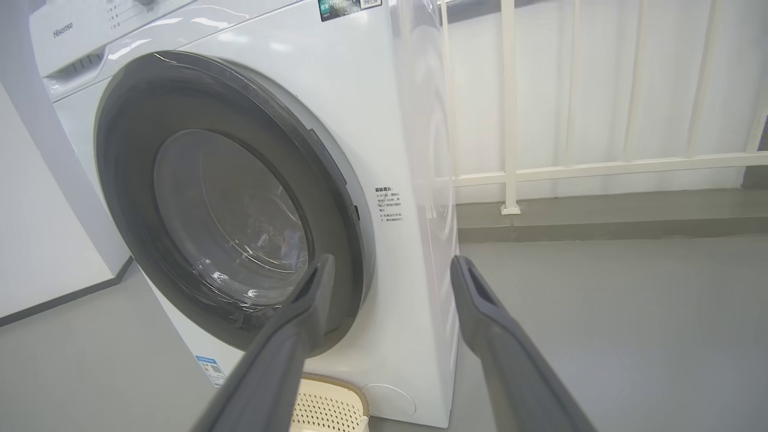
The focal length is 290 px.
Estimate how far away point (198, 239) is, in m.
0.53
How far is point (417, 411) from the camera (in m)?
0.51
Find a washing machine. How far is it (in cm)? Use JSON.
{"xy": [252, 110], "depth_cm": 31.1}
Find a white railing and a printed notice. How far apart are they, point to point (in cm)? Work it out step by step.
White railing: pixel (609, 168), depth ≈ 95.6 cm
Printed notice: pixel (387, 197), depth ≈ 35.3 cm
Offset in the image plane ≈ 77.8 cm
Depth offset = 95.6 − 35.3 = 60.3 cm
Total distance = √(offset in the image plane² + depth offset²) = √(77.8² + 60.3²) = 98.4 cm
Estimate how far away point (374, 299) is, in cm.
42.8
